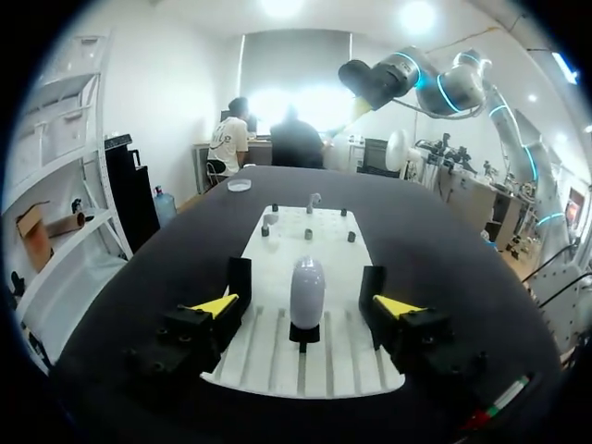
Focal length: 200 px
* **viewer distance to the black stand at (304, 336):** 0.117 m
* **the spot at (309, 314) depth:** 0.120 m
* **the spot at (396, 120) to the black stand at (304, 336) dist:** 3.029 m
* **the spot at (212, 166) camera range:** 1.545 m
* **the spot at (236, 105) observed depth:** 1.472 m
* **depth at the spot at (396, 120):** 2.308 m
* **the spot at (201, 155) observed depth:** 2.137 m
